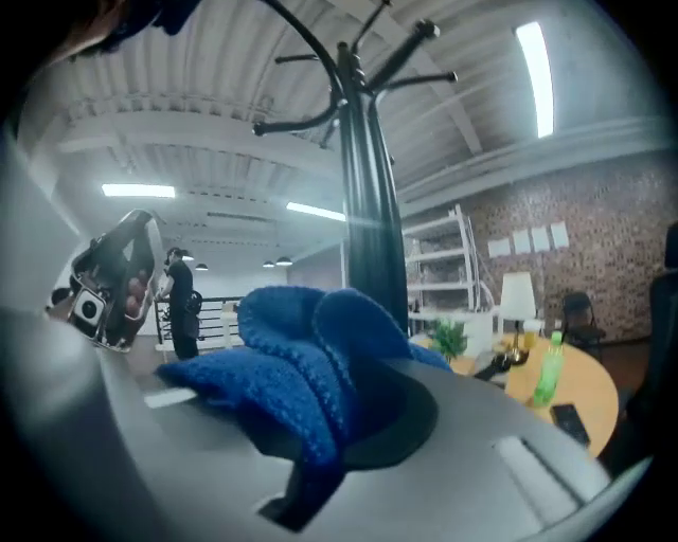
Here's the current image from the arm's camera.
### Report the depth difference of the surface at (416, 330) with respect to the surface at (426, 288).
0.70 meters

### How much distance separates the camera from the surface at (261, 271)?
5.32 meters

### Quick one: depth of the surface at (491, 250)?
1.81 meters

### How far is the surface at (426, 288) from the surface at (479, 196)?
1.69 meters

### What's the depth of the surface at (479, 196) in this frame?
1.90 meters

### Range to the surface at (476, 184)?
1.88 meters

### What distance separates the surface at (219, 156) from the surface at (416, 330)?
4.39 meters

### What's the camera depth reading for the surface at (219, 156)?
1.71 meters

